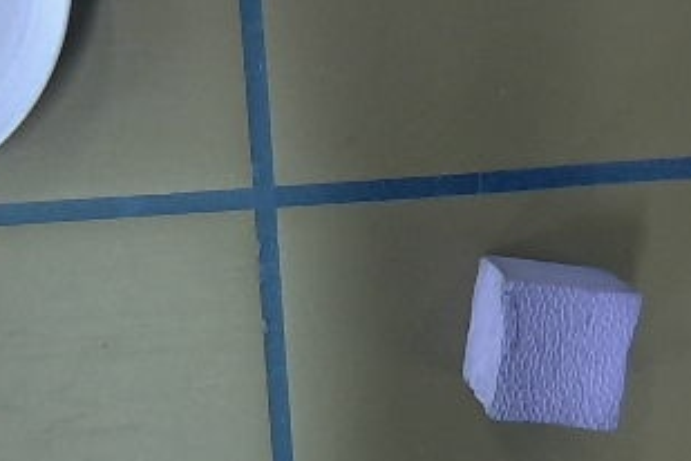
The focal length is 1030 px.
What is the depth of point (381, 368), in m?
0.487
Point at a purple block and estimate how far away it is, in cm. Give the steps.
Location: (557, 347)
Edges: (468, 333), (630, 356)
Size in pixels = sqrt((630 - 468)**2 + (356 - 333)**2) = 164 px
True size ~ 7.3 cm
Distance from the camera = focal length * true size / size in pixels = 1030 * 7.3 / 164 = 45.8 cm
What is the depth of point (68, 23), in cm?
45.5
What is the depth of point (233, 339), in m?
0.484
